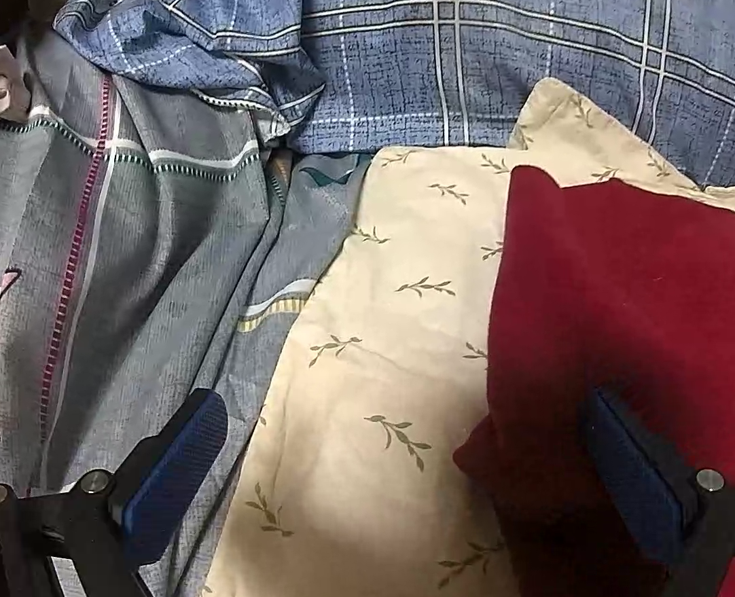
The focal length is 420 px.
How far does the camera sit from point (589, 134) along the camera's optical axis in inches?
8.89

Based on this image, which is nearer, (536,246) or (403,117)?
(536,246)

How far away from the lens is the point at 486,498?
0.399 feet

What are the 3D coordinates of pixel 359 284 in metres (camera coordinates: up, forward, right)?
(0.006, 0.196, -0.004)

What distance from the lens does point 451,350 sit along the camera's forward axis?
15.8cm

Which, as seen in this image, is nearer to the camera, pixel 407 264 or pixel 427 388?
pixel 427 388

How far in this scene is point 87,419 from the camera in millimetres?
163

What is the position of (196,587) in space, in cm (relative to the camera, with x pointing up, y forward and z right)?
(-10.6, 11.7, -6.4)

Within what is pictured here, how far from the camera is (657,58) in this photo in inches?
7.74

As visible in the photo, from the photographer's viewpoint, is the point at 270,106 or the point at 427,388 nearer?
the point at 427,388

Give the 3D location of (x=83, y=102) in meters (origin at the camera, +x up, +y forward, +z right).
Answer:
(0.119, 0.200, -0.185)

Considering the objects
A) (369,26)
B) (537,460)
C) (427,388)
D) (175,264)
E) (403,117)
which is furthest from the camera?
(403,117)

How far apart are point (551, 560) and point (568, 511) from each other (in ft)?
0.06

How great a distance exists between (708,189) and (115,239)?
395mm

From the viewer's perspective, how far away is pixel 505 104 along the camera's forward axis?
0.847 feet

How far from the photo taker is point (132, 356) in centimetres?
18.5

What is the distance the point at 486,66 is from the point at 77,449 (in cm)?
32.3

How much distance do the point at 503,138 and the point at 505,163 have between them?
0.141 feet

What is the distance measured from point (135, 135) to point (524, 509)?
26.7cm

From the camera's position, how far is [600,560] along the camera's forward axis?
0.09 meters

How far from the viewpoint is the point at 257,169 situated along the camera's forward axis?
25.5 centimetres

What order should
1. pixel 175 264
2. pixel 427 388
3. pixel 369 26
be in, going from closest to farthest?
1. pixel 427 388
2. pixel 175 264
3. pixel 369 26

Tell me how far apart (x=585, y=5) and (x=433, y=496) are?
0.29 metres
